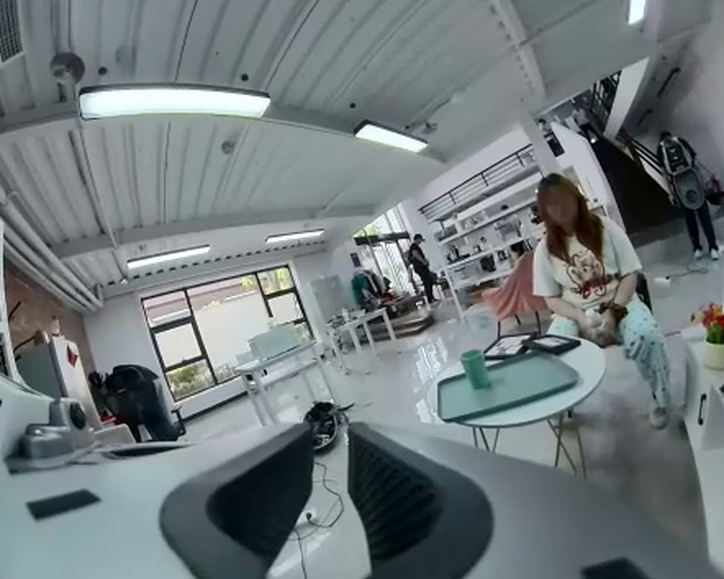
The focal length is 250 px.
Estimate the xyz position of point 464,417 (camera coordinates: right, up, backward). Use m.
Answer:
(0.238, -0.285, -0.508)

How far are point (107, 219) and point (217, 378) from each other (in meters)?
3.56

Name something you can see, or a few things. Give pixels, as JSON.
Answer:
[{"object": "seated person", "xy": [579, 272]}]

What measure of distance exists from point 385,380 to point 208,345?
3.60 metres

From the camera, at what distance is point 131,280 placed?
3.48m

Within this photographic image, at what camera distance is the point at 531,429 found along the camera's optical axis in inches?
49.71

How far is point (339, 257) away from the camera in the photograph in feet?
18.37

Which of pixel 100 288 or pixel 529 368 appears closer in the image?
pixel 529 368

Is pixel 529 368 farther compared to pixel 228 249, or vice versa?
pixel 228 249

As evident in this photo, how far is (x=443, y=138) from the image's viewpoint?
3.52 metres

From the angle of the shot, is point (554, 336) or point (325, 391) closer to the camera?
point (554, 336)

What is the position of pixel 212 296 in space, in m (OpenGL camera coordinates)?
(-3.051, -0.129, -4.478)

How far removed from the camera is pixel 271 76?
1530mm

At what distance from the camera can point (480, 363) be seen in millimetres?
611

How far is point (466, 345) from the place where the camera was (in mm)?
2967

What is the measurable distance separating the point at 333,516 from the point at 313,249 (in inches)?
186.50

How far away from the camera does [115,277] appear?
10.171 feet

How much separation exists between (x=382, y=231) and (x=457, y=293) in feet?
7.85
